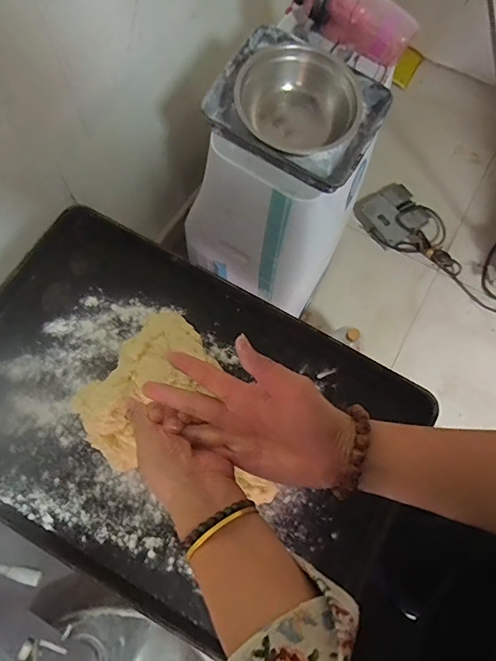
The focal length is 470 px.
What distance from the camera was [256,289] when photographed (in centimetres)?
118.8

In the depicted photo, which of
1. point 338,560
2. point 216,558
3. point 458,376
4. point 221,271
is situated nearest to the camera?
point 216,558

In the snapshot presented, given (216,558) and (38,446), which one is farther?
(38,446)

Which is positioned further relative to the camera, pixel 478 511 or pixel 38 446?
pixel 38 446

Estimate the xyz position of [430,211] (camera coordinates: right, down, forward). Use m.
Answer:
(0.661, -0.430, 1.688)

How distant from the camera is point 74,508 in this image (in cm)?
58.1

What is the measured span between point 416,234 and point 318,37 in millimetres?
916

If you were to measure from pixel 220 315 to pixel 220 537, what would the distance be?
37.8 centimetres

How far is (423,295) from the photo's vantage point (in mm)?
1632

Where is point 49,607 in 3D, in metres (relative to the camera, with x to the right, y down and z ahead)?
(-0.340, 0.474, 0.792)

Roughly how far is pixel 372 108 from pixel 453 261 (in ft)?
3.076

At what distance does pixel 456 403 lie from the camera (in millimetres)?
1510

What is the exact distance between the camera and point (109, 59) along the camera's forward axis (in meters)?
0.807

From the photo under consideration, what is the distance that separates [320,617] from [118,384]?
0.343 meters

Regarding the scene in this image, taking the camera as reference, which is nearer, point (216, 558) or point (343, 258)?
point (216, 558)

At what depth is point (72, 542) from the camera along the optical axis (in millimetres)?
565

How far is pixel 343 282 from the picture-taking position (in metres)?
1.604

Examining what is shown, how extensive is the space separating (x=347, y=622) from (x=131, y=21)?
3.040ft

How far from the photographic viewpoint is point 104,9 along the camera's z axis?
0.736 m

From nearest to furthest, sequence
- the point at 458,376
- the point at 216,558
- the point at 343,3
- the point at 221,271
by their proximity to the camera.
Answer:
the point at 216,558, the point at 343,3, the point at 221,271, the point at 458,376

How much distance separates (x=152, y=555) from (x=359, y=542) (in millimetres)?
252

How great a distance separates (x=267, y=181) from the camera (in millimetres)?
817

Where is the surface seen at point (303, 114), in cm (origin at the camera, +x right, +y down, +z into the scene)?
(10.0, -38.7, 83.6)
